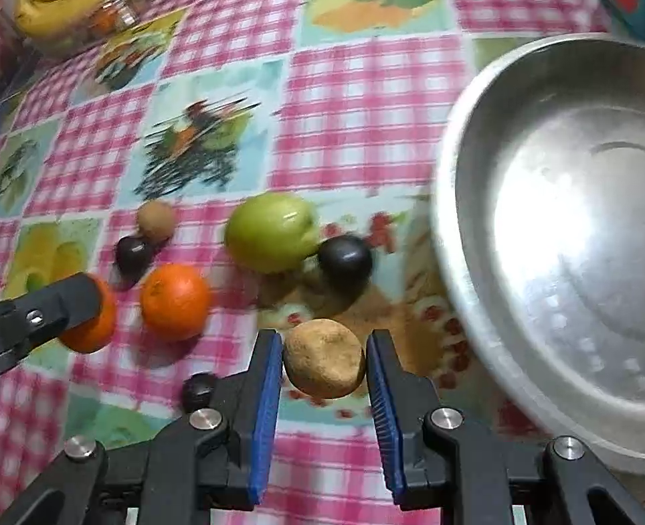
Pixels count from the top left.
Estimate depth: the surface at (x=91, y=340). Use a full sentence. Seen from the camera, the surface at (x=91, y=340) lies at a depth of 14.7 cm.
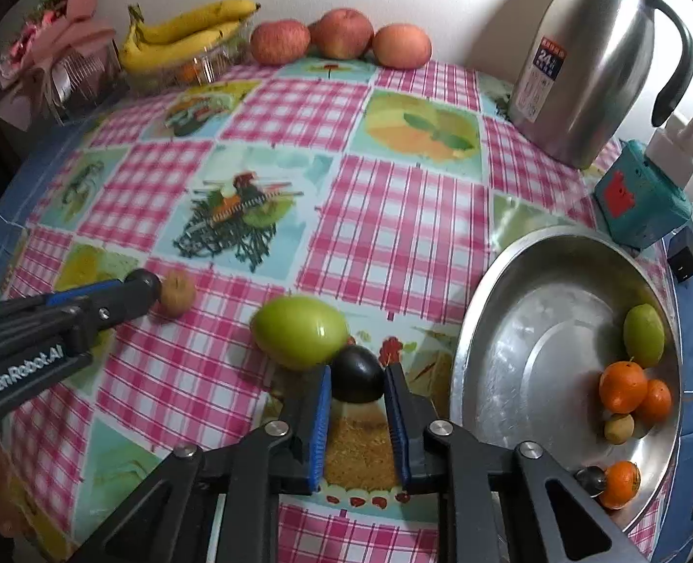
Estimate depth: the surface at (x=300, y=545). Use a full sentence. Seen from the camera, the surface at (x=300, y=545) lies at a depth of 11.5 cm.
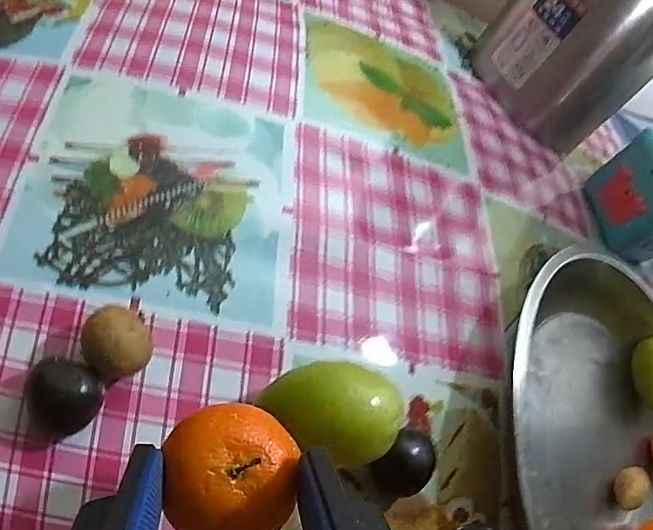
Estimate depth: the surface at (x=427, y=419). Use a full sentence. Seen from the camera, the surface at (x=427, y=419) lies at a depth of 21.1 cm.
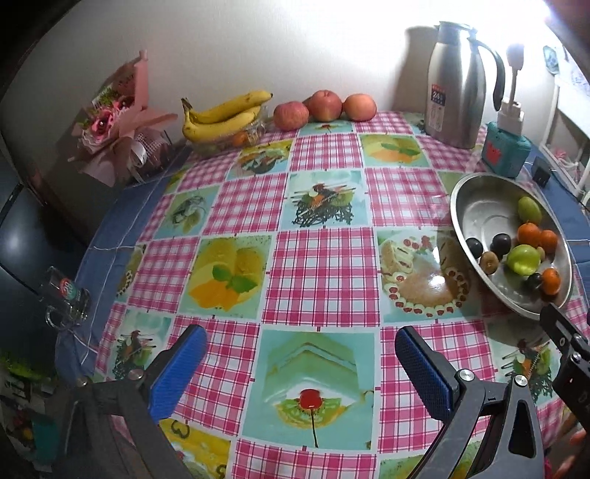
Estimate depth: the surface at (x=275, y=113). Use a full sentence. Seen from the camera, the surface at (x=275, y=113) lies at a depth of 41.0 cm.
